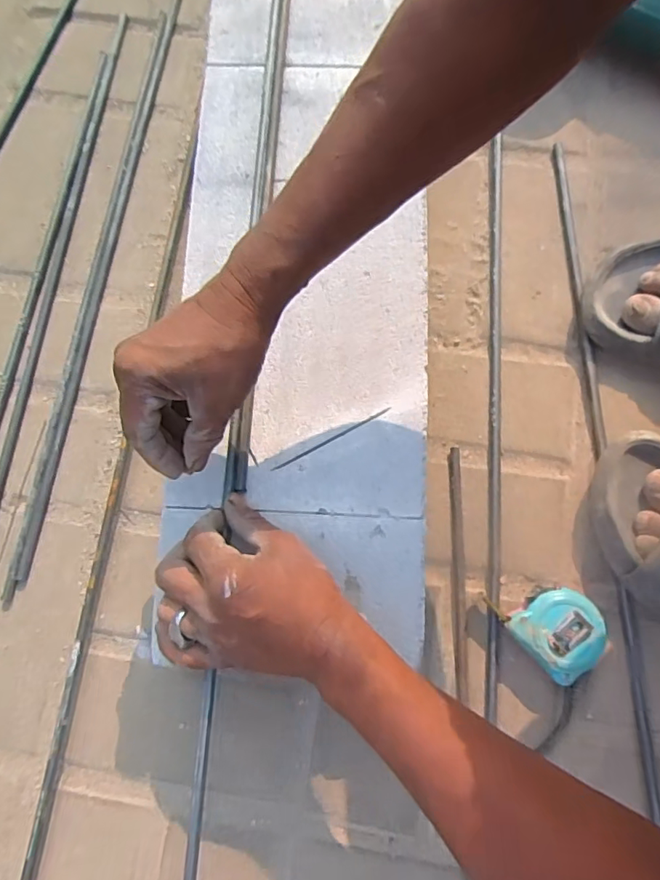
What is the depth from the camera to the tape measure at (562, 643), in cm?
43.6
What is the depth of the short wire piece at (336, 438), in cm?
41.7
